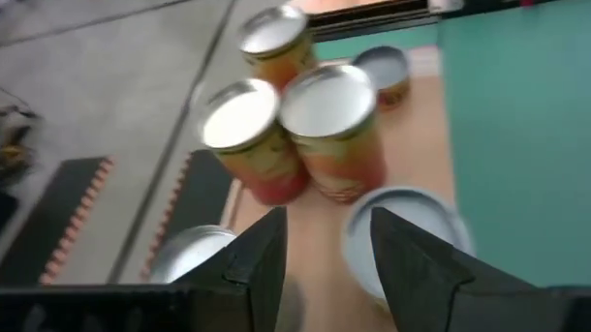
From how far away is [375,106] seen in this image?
20.5 centimetres

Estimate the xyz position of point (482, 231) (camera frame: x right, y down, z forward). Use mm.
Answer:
(219, 77, 362)

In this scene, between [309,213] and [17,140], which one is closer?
[309,213]

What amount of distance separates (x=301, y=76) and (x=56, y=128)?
2.868 m

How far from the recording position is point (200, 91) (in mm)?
2131

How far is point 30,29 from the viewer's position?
3.703 metres

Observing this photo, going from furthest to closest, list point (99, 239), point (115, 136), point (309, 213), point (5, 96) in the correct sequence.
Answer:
point (5, 96)
point (115, 136)
point (99, 239)
point (309, 213)

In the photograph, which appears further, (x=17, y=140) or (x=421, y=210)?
(x=17, y=140)

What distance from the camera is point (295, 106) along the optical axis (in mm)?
224

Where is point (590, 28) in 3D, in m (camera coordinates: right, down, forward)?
(0.446, -0.208, 0.462)

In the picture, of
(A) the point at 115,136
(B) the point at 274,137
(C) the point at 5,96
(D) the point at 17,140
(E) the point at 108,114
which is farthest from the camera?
(C) the point at 5,96

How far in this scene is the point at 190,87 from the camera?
2.183 m

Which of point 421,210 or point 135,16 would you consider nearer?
point 421,210

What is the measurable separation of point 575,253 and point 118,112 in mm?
2560

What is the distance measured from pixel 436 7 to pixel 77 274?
1900mm

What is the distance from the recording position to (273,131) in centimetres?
22.7

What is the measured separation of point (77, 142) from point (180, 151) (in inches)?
37.32

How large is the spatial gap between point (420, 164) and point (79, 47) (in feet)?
12.332

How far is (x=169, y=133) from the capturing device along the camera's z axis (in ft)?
6.488

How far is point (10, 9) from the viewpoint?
14.255 ft

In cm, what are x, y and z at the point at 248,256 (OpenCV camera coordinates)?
(-1.0, 2.0, 6.9)

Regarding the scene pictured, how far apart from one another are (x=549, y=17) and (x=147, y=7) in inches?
138.03

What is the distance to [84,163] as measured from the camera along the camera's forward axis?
207.4 centimetres
